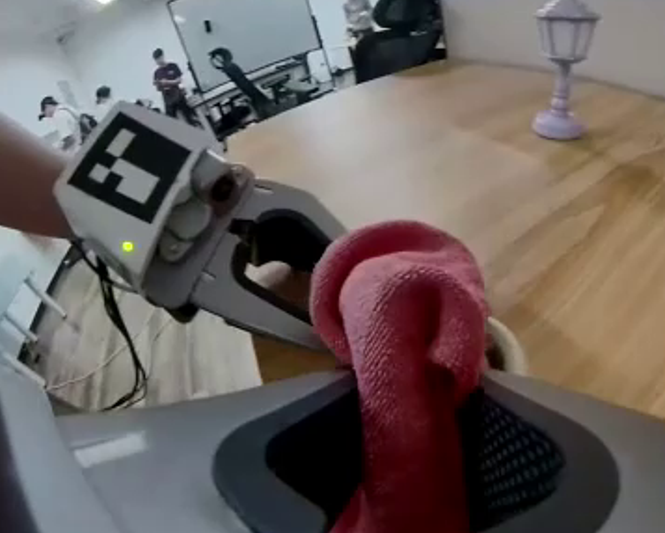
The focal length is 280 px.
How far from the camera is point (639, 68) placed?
259 mm

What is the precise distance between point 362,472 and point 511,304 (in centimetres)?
15.0

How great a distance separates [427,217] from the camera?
10.48 inches

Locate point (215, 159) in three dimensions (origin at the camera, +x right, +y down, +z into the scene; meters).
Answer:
(-0.076, -0.064, 0.173)

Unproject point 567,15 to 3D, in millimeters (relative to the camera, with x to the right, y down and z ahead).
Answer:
(239, -283, 163)

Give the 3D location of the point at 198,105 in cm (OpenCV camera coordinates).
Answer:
(-146.9, -157.4, 265.9)

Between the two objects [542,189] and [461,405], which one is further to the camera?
[542,189]

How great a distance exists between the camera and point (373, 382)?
0.083 metres

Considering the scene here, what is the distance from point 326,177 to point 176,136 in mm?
260

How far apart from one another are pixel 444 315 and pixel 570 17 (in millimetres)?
370

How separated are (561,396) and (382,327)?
57mm

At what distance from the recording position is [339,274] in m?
0.110

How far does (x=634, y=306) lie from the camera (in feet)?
0.400

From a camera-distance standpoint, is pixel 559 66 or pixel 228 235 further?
pixel 559 66

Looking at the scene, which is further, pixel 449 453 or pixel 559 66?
pixel 559 66

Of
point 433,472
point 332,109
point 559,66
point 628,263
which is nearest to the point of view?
point 433,472

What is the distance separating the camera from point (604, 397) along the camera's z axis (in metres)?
0.106

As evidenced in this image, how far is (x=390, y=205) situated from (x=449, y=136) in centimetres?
18.3

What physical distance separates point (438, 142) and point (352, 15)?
4668 mm

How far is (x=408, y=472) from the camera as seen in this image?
0.256ft

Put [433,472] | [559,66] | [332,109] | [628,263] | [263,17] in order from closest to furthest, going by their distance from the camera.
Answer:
[433,472] → [628,263] → [559,66] → [332,109] → [263,17]

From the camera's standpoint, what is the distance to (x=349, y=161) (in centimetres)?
41.6

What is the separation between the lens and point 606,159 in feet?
0.704
